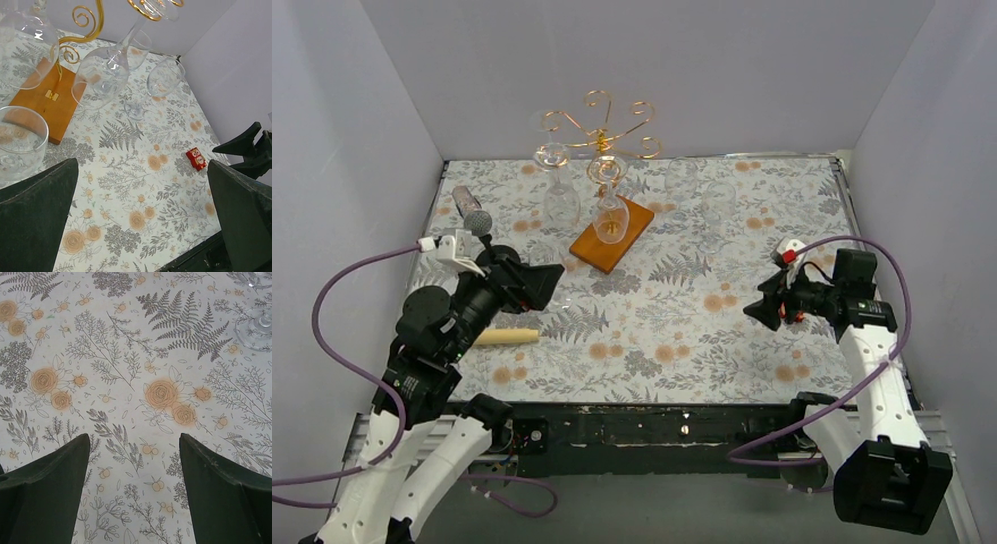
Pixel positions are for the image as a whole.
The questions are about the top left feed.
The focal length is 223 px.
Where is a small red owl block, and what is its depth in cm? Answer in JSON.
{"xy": [196, 159], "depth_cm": 70.7}
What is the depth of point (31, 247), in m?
0.089
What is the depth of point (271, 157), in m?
0.431
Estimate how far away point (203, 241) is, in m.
0.581
